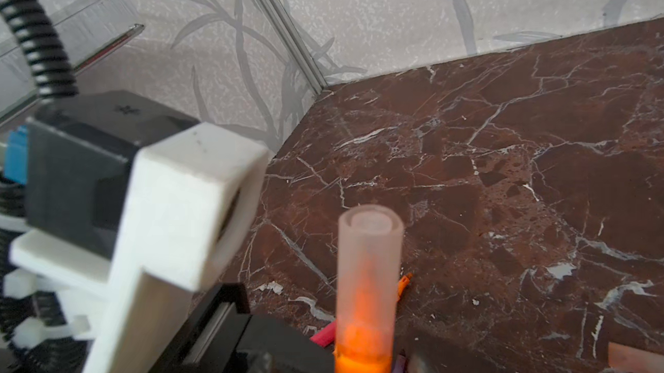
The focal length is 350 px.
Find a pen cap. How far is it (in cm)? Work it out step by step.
Pixel: (368, 337)
Endpoints: (367, 358), (371, 205)
Span in pixels = sqrt((371 - 367)**2 + (358 - 205)**2) = 153 px
True span ~ 3.8 cm
Distance from the camera = focal length * true span / span in pixels = 350 * 3.8 / 153 = 8.7 cm
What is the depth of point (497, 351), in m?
0.29
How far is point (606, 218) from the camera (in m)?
0.32
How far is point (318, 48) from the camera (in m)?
0.83
